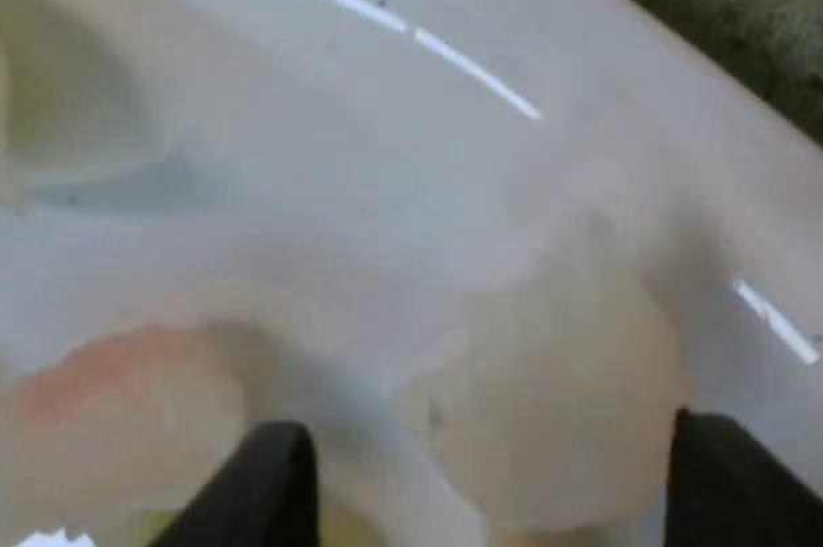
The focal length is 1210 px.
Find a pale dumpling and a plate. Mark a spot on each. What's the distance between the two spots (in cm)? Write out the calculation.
Pale dumpling: at (555, 414), depth ~ 16.2 cm
Plate: at (368, 133), depth ~ 16.0 cm
Gap across the image ~ 4.5 cm
Depth gap = 16.2 - 16.0 = 0.2 cm
Total distance = sqrt(gap across the image**2 + depth gap**2) = sqrt(4.5**2 + 0.2**2) = 4.5 cm
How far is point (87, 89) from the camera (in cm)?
16.5
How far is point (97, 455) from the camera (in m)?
0.16
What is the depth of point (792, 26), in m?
0.15
